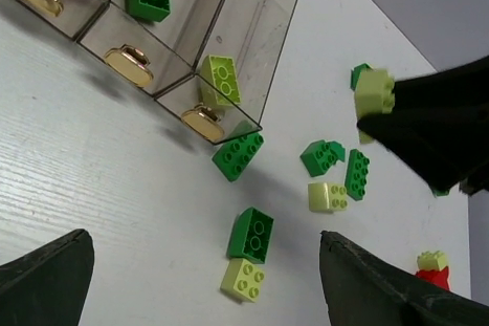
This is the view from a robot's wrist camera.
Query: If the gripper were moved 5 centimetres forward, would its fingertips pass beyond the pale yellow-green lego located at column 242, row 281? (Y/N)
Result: N.
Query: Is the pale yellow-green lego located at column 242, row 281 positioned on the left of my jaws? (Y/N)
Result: N.
